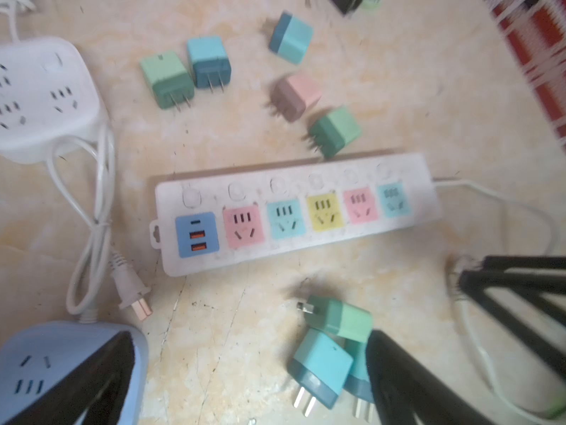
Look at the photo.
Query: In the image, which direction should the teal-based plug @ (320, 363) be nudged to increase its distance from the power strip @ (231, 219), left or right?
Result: right
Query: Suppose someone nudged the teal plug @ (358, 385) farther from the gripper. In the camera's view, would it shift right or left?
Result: right
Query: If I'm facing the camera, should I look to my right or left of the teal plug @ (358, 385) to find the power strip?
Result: right
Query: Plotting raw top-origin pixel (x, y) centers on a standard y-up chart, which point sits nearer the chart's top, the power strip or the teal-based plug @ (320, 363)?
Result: the teal-based plug
